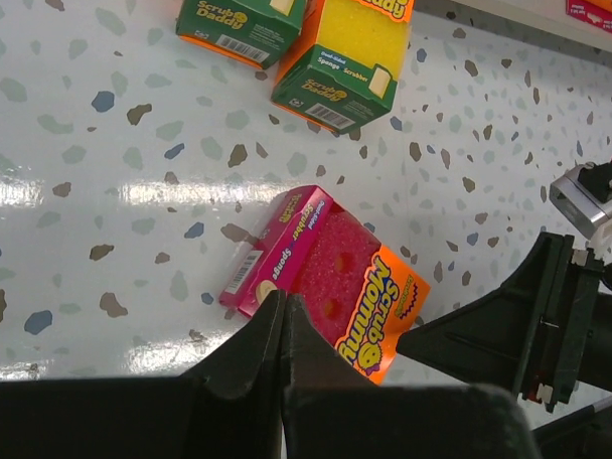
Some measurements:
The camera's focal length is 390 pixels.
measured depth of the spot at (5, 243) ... 9 inches
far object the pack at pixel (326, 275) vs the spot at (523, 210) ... the spot at (523, 210)
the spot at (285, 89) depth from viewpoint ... 11 inches
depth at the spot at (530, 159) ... 18 inches
